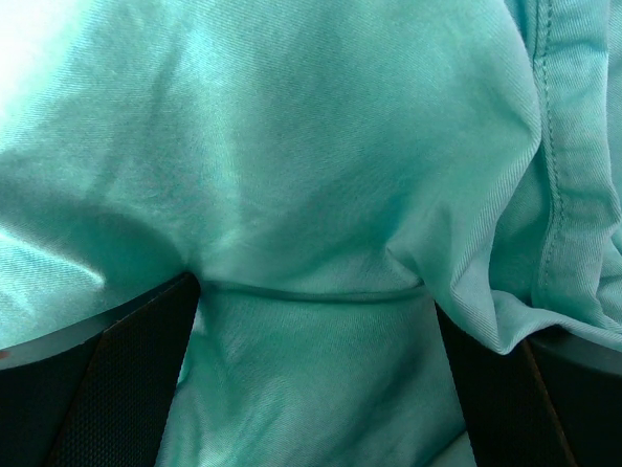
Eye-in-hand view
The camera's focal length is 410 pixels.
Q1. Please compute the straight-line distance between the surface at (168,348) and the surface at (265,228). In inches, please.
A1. 2.3in

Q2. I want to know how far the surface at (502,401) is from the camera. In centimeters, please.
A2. 9.5cm

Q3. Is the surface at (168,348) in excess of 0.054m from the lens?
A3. yes

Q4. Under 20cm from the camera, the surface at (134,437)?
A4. yes

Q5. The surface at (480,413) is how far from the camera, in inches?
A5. 4.3in

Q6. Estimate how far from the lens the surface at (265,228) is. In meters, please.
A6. 0.159m

